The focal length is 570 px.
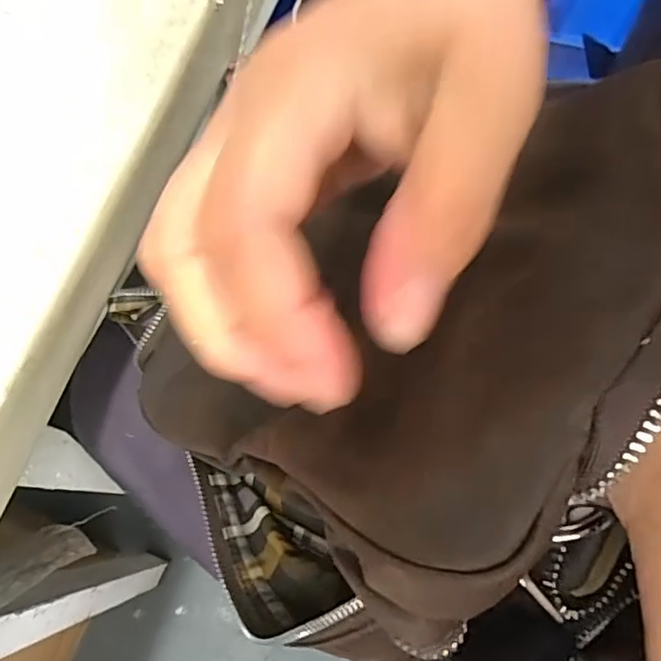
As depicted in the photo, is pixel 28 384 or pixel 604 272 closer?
pixel 604 272

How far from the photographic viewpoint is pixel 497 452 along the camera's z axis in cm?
11.6

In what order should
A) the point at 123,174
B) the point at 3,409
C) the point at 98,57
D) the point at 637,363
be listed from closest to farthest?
the point at 637,363 < the point at 3,409 < the point at 123,174 < the point at 98,57

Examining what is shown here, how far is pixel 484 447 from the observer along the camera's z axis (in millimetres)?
118

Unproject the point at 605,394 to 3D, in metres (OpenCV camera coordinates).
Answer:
(0.053, 0.012, 0.116)

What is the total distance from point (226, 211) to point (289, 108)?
0.083ft

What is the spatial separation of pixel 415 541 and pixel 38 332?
199mm

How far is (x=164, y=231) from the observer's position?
0.129 metres

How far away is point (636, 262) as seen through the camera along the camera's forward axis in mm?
124

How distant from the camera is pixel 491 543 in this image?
111 mm

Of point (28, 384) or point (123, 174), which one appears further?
point (123, 174)

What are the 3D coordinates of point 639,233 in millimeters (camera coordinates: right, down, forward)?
(67, -21, 129)

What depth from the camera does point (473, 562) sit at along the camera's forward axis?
11.1 cm

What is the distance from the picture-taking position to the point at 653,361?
0.377 feet

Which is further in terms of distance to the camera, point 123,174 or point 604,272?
point 123,174

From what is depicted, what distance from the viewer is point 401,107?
128mm

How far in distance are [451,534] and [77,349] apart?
239 mm

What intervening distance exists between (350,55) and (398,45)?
0.038 feet

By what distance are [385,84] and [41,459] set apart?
1.092 feet

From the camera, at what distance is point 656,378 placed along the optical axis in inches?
4.49

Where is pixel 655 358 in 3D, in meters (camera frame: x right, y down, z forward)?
(0.062, 0.005, 0.115)

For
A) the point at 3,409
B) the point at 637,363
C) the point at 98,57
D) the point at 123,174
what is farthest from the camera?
the point at 98,57
